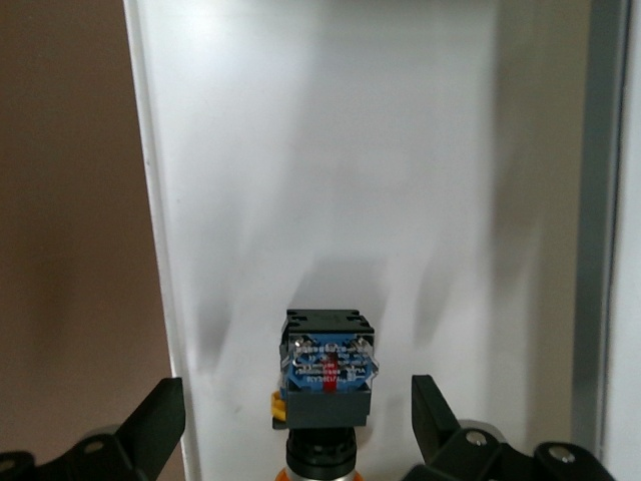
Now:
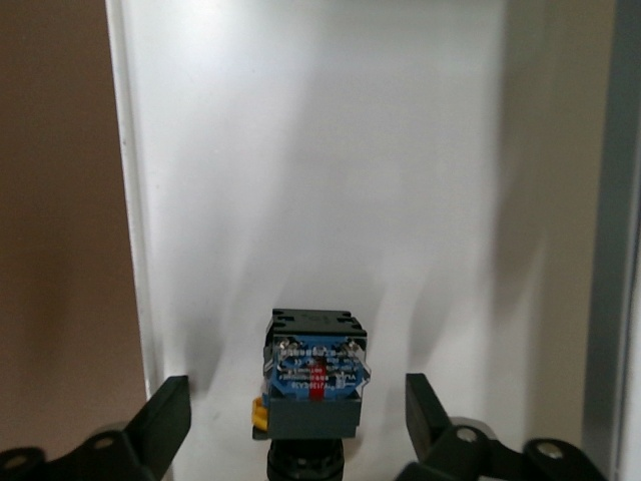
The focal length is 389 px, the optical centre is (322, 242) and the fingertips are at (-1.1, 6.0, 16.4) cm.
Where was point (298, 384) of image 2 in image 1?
[312, 378]
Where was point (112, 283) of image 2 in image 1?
[126, 285]
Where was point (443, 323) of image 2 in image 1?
[445, 306]
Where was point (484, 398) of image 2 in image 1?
[486, 373]
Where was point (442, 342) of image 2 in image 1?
[445, 324]
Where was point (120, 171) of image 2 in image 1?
[144, 188]
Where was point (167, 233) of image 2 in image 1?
[188, 241]
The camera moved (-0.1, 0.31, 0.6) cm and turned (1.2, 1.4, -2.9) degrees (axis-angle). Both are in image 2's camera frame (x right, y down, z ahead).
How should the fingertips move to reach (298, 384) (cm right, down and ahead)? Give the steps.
Same point in image 1: (312, 378)
Lens distortion: small
Corrected for the turn = (312, 378) rotated by (-1.2, -1.4, 2.9) degrees = (295, 386)
Parallax in x = 295 - 298 = -3 px, too small to triangulate
Depth by eye ≈ 13.1 cm
Right of the camera = (x - centre x) · depth / focal length = (298 - 322) · 13.1 / 389 = -0.8 cm
Down from the camera = (y - centre y) · depth / focal length = (384 - 242) · 13.1 / 389 = 4.8 cm
From the fingertips = (right, down, depth) - fingertips = (-0.8, 4.8, 13.1) - (-1.1, 6.0, 16.4) = (0.3, -1.2, -3.3) cm
Between the fingers? maybe
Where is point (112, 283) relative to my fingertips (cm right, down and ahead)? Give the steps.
Same point in image 1: (126, 285)
Lens distortion: small
Corrected for the turn = (126, 285) rotated by (-1.2, -1.4, 2.9) degrees = (111, 283)
Parallax in x = 111 - 112 = -1 px, too small to triangulate
Depth by eye ≈ 35.0 cm
Right of the camera ≈ -19.1 cm
Down from the camera ≈ 3.7 cm
From the fingertips = (right, down, depth) - fingertips = (-19.1, 3.7, 35.0) - (-1.1, 6.0, 16.4) = (-18.0, -2.3, 18.6) cm
Between the fingers? no
